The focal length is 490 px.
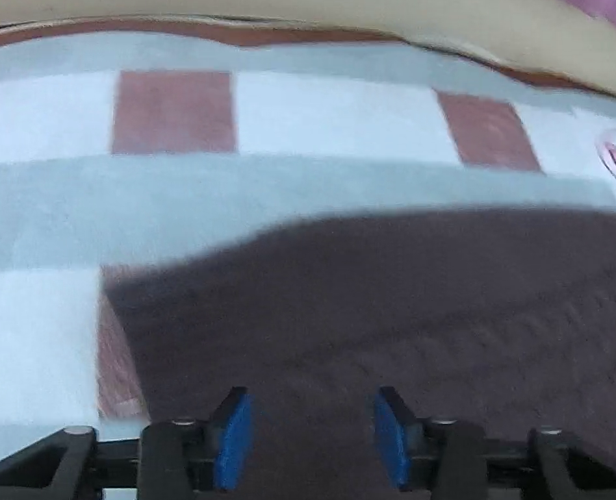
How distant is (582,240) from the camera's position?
0.271m

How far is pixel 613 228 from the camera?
0.283 metres

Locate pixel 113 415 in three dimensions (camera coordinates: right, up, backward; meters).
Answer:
(-0.076, -0.062, -0.169)

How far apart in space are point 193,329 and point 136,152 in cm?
9.3

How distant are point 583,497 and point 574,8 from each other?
34.0 cm

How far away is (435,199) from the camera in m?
0.259

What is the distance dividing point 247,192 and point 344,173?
53 mm

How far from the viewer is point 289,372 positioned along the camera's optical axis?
19.2cm

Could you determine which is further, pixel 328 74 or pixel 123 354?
pixel 328 74

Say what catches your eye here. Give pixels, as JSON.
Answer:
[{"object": "dark brown cable-knit sweater", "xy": [465, 327]}]

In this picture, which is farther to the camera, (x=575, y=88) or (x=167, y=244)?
(x=575, y=88)

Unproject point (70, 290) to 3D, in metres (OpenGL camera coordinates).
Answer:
(-0.099, -0.015, -0.186)

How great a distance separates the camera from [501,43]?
1.030 ft

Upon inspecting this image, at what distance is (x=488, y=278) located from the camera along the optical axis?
239 mm

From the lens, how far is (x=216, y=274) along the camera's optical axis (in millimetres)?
204

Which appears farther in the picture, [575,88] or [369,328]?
[575,88]

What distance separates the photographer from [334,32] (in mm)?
290

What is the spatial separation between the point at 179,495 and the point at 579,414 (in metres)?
0.232
